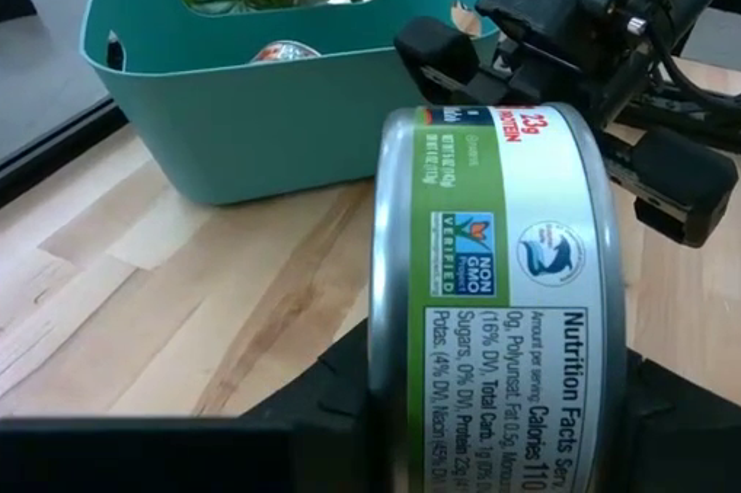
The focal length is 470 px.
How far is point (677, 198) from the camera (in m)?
0.19
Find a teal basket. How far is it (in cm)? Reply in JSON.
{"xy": [256, 130], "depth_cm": 30.1}
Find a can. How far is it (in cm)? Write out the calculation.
Location: (500, 352)
Edges: (371, 301), (624, 297)
Span in the image = sqrt((624 - 371)^2 + (301 - 297)^2) = 253 px
Actual span: about 3.4 cm
Depth = focal length * actual span / span in the image = 470 * 3.4 / 253 = 6.3 cm
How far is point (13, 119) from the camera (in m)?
1.85
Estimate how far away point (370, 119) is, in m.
0.32
